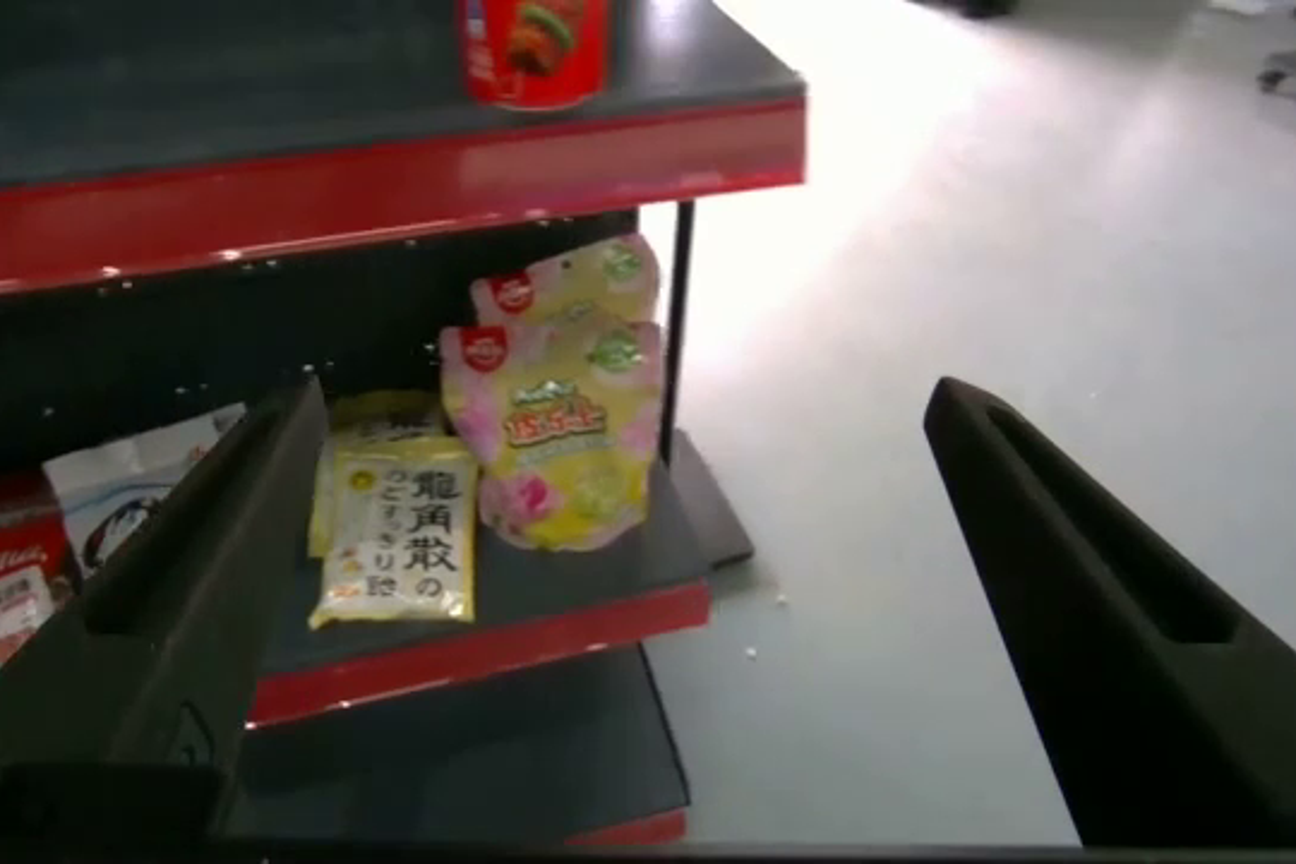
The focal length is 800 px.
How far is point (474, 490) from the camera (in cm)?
71.9
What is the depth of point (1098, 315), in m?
1.78
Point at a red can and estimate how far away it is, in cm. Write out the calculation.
Location: (534, 39)
Edge pixels: (466, 55), (606, 55)
Apparent size = 606 - 466 = 140 px
Actual size: about 6.1 cm
Distance from the camera = focal length * actual size / apparent size = 800 * 6.1 / 140 = 34.9 cm
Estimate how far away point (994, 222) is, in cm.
200.7
